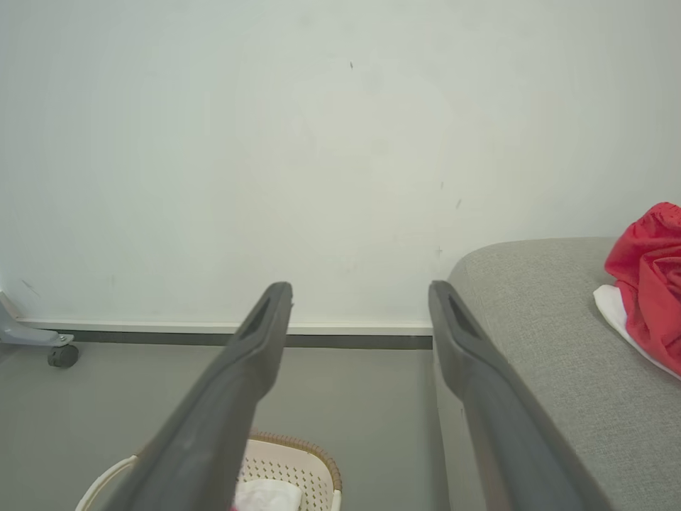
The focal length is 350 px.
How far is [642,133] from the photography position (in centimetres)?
53.3

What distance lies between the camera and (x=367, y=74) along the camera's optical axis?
0.586 meters

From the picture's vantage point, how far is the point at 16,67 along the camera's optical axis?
682mm

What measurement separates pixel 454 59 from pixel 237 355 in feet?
2.006

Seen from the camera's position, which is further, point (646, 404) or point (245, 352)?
point (646, 404)

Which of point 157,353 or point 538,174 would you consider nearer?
point 538,174

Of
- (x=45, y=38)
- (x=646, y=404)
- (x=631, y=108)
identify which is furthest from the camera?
(x=45, y=38)

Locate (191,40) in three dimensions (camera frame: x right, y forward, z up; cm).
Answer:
(-24.8, 61.5, 35.7)

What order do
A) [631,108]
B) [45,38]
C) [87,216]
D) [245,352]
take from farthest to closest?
[87,216] > [45,38] > [631,108] > [245,352]

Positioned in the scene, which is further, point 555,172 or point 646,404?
point 555,172

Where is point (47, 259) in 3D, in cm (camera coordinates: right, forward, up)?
(-71.5, 88.2, -1.1)

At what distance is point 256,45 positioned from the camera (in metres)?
0.599

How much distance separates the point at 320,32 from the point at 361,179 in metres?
0.240

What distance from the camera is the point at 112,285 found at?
2.891 feet

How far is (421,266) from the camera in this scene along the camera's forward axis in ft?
2.335

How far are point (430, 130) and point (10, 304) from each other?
1.171 metres

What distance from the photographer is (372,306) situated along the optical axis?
0.774m

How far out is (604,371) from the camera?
0.255m

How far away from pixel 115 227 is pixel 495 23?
83.7 cm

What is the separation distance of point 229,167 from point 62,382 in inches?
27.01

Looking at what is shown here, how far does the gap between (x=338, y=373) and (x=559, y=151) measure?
62.6 centimetres

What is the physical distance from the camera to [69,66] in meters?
0.668

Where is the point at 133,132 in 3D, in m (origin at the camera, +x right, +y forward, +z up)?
(-0.395, 0.706, 0.235)
